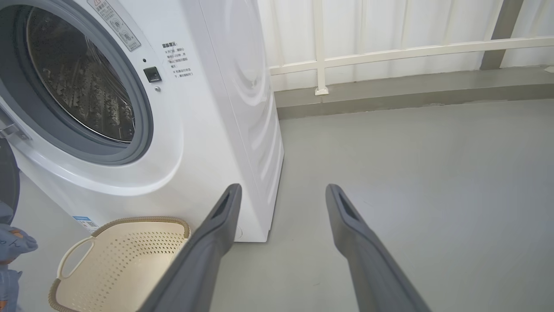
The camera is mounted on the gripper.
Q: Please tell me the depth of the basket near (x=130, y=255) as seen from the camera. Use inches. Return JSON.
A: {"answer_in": 22.8}
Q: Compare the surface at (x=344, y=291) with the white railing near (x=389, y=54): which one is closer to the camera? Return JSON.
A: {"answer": "surface at (x=344, y=291)"}
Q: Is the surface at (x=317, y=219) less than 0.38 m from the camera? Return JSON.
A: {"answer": false}
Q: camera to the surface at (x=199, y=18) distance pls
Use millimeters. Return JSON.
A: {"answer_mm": 283}
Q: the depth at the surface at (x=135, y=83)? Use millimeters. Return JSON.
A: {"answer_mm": 336}
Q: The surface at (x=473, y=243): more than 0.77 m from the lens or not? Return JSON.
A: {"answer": false}
